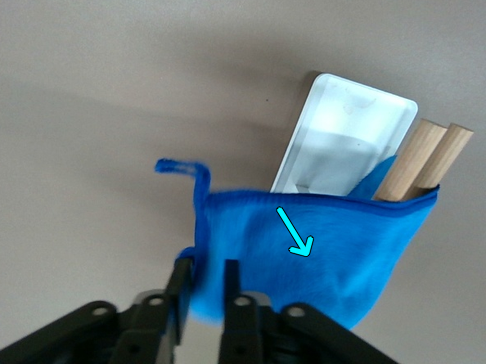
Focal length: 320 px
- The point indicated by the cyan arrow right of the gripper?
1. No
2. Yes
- 2
